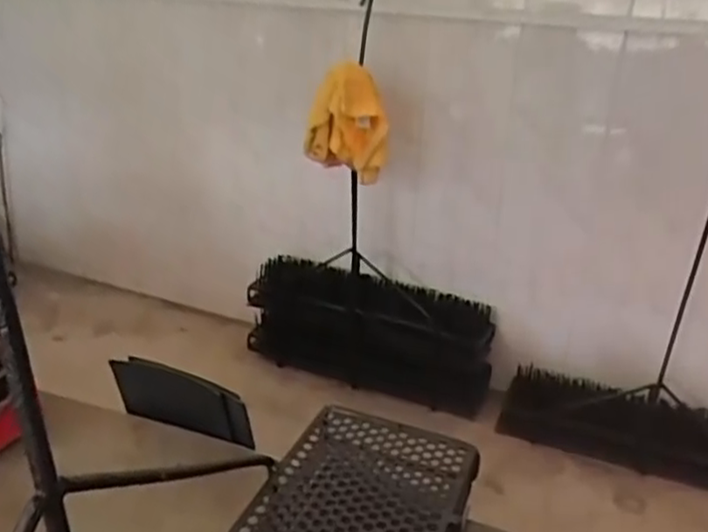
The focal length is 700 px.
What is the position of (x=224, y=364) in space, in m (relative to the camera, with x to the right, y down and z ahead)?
(-0.333, 0.252, 1.794)

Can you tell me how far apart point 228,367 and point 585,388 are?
873mm

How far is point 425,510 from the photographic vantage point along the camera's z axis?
0.531 meters

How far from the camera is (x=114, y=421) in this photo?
0.745m

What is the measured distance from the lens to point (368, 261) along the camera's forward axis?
1.722m

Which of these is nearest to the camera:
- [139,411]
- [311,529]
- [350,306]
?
[311,529]

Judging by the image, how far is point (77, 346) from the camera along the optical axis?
6.059ft

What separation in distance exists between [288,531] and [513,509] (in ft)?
3.475

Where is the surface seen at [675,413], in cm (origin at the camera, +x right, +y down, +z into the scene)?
(71.2, 32.6, 155.2)

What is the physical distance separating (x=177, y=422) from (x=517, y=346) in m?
1.206

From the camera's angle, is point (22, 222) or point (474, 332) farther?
point (22, 222)

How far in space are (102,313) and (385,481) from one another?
5.350 feet

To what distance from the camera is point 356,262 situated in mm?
1750

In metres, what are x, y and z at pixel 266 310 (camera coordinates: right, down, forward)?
(-0.228, 0.115, 1.818)

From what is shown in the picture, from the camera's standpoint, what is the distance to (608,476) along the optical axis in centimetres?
152.2

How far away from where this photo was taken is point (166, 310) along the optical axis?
208.2 centimetres

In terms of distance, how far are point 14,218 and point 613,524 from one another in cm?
210.4

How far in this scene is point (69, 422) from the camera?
28.21 inches

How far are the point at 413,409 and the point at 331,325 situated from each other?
28.7 centimetres

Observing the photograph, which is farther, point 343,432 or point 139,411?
point 139,411

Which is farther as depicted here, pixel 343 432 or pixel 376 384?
pixel 376 384

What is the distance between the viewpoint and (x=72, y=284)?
7.609ft

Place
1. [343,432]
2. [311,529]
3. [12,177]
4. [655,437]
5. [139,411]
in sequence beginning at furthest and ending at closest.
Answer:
[12,177], [655,437], [139,411], [343,432], [311,529]
